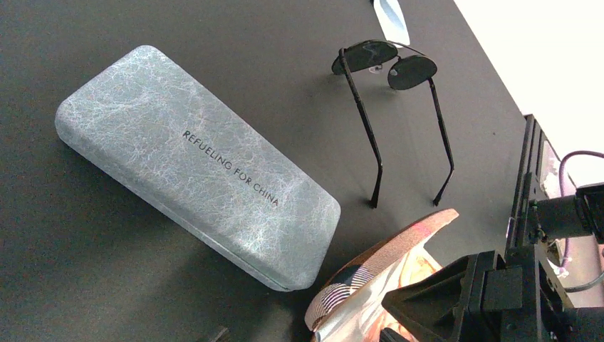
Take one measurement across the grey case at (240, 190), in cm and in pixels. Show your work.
Real size ≈ 15.6 cm
Edges: (90, 81), (325, 251)
Size in the image = √((325 - 90)² + (251 - 81)²) = 290 px
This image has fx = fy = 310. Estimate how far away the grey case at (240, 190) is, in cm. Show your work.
Distance from the camera = focal length · real size / size in the image = 310 · 15.6 / 290 = 16.7 cm
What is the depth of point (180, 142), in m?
0.162
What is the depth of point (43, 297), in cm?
13.9
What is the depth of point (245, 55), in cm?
24.9
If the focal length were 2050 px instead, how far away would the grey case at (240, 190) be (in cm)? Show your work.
Distance from the camera = focal length · real size / size in the image = 2050 · 15.6 / 290 = 110.3 cm
